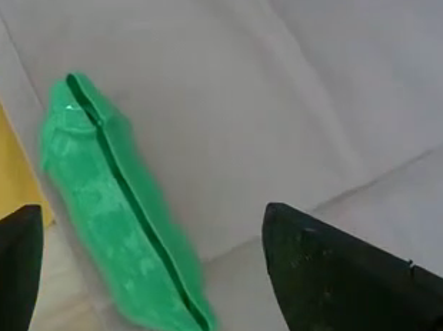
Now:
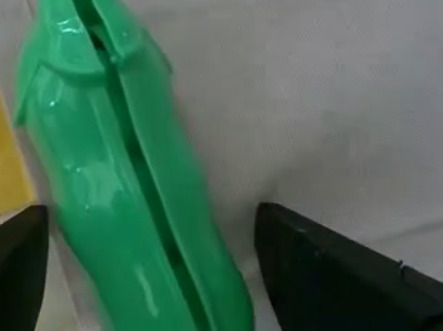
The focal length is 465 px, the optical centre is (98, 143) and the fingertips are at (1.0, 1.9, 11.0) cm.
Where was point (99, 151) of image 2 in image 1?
[96, 179]
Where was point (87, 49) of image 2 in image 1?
[84, 118]
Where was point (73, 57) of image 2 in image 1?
[75, 124]
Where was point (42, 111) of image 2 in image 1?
[57, 159]
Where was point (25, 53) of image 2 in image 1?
[40, 127]
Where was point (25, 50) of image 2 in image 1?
[40, 126]
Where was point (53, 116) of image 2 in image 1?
[65, 161]
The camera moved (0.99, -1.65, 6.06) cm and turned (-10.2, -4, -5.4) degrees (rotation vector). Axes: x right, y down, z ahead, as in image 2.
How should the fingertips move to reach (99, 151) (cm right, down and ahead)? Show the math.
Match in image 1: (96, 179)
Lens distortion: small
Without the rotation = (96, 179) rotated by (10.2, 4, 5.4) degrees = (129, 97)
Disparity in y = 97 - 151 = -54 px
Pixels from centre = 97 - 143 = -46 px
Depth = (focal length * move down - pixels from centre * move ahead) / disparity = (465 * (-1.65) - (-46) * 6.06) / (-54) = (-767.25 - (-278.76)) / (-54) = -488.49 / (-54) = 9.0 cm
Right of the camera = (x - centre x) * depth / focal length = (99 - 98) * 9.0 / 465 = 0.0 cm
Down from the camera = (y - centre y) * depth / focal length = (151 - 143) * 9.0 / 465 = 0.2 cm
From the fingertips = (right, down, depth) - fingertips = (0.0, 0.2, 9.0) - (1.0, 1.9, 11.0) = (-1.0, -1.7, -2.0) cm
Between the fingers? no
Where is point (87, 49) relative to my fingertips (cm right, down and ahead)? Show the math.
Match in image 1: (84, 118)
Lens distortion: small
Without the rotation = (84, 118) rotated by (10.2, 4, 5.4) degrees = (123, 34)
Disparity in x = 123 - 87 = 36 px
Pixels from centre = 123 - 98 = 25 px
Depth = (focal length * move right - pixels from centre * move ahead) / disparity = (465 * 0.99 - 25 * 6.06) / 36 = (460.35 - 151.5) / 36 = 308.85 / 36 = 8.6 cm
Right of the camera = (x - centre x) * depth / focal length = (87 - 98) * 8.6 / 465 = -0.2 cm
Down from the camera = (y - centre y) * depth / focal length = (49 - 143) * 8.6 / 465 = -1.7 cm
From the fingertips = (right, down, depth) - fingertips = (-0.2, -1.7, 8.6) - (1.0, 1.9, 11.0) = (-1.2, -3.6, -2.4) cm
Between the fingers? no
